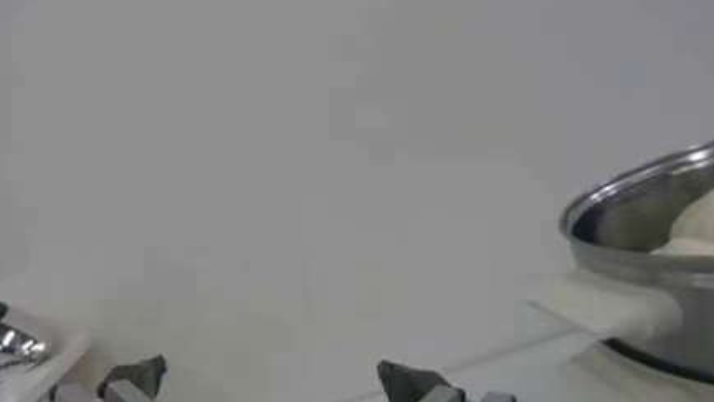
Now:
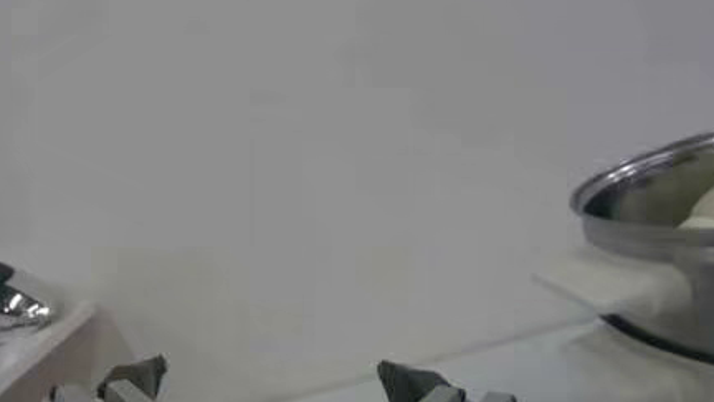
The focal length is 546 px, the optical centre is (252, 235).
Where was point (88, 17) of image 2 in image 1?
[74, 52]
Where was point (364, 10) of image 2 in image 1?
[346, 38]
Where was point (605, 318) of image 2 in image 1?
[603, 342]
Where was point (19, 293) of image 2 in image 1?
[12, 330]
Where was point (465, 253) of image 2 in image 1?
[455, 271]
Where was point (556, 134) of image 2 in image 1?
[536, 152]
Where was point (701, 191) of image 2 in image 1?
[679, 208]
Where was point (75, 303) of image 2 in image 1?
[71, 336]
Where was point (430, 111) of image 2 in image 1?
[415, 134]
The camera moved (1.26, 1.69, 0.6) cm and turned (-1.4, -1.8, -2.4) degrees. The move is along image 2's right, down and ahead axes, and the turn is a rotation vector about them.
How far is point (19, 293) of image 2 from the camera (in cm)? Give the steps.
Same point in image 1: (12, 330)
Lens distortion: small
With the camera's turn undone = (12, 330) rotated by (1.4, 1.8, 2.4) degrees = (30, 306)
Disparity in y = 306 − 293 = 13 px
Pixels from centre = 306 − 235 = 71 px
Depth = (focal length × move down − pixels from centre × move ahead) ÷ disparity = (546 × 1.69 − 71 × 0.6) ÷ 13 = (922.74 − 42.6) ÷ 13 = 880.14 ÷ 13 = 67.7 cm
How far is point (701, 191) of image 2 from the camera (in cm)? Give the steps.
Same point in image 1: (679, 208)
Lens distortion: small
With the camera's turn undone = (679, 208) rotated by (1.4, 1.8, 2.4) degrees = (709, 213)
Disparity in y = 213 − 191 = 22 px
Pixels from centre = 213 − 235 = -22 px
Depth = (focal length × move down − pixels from centre × move ahead) ÷ disparity = (546 × 1.69 − (-22) × 0.6) ÷ 22 = (922.74 − (-13.2)) ÷ 22 = 935.94 ÷ 22 = 42.5 cm
